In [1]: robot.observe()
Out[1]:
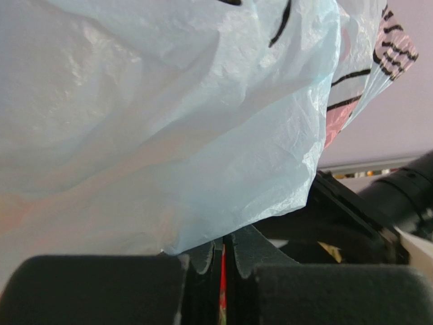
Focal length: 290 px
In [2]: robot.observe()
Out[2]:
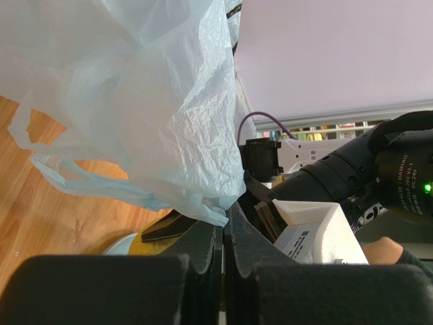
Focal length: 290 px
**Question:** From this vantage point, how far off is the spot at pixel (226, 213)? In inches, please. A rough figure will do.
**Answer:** 5

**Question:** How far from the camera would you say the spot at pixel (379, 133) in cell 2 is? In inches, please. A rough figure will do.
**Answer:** 8

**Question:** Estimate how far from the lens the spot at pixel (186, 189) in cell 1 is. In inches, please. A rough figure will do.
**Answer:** 4

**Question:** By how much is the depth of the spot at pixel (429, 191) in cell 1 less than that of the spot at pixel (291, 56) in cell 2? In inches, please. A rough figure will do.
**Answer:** 21

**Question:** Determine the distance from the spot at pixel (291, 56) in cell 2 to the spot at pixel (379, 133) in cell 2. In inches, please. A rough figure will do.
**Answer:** 23

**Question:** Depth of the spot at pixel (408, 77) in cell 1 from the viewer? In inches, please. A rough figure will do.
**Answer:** 28

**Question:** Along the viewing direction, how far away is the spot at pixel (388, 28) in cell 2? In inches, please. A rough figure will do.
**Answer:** 25

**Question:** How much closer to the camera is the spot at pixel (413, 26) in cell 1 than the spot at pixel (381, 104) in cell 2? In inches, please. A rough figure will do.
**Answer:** 8

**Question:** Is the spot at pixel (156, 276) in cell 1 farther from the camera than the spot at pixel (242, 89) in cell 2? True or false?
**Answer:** false

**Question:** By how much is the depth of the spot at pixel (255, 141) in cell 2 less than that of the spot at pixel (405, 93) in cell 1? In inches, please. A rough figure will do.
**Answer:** 6

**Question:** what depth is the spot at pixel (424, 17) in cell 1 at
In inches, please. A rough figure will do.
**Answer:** 24

